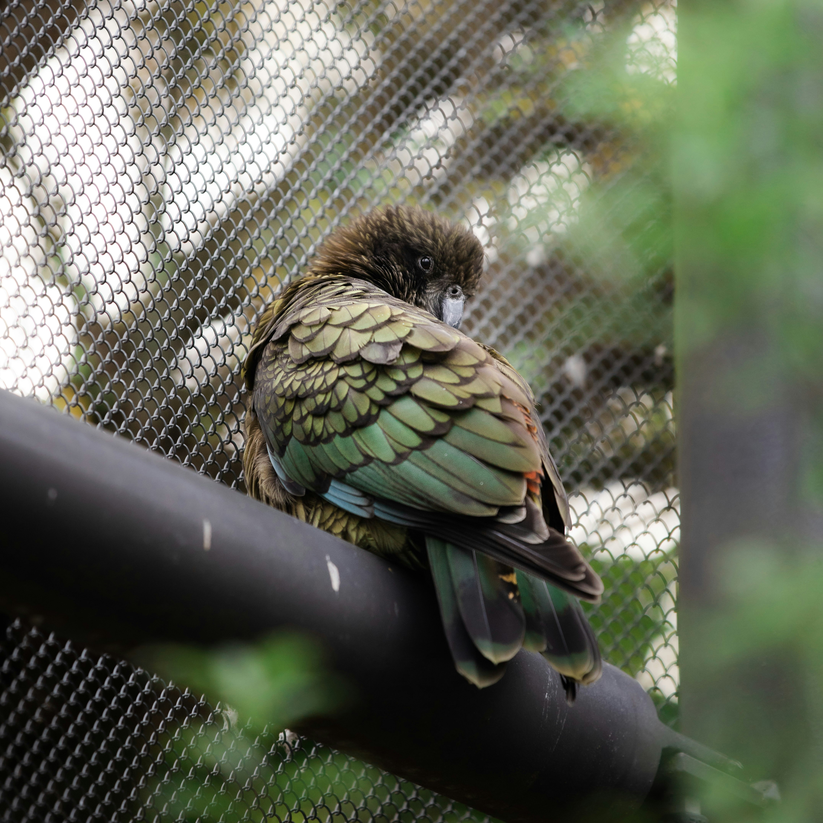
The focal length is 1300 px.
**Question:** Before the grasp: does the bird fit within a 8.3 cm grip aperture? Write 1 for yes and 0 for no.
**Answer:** 0

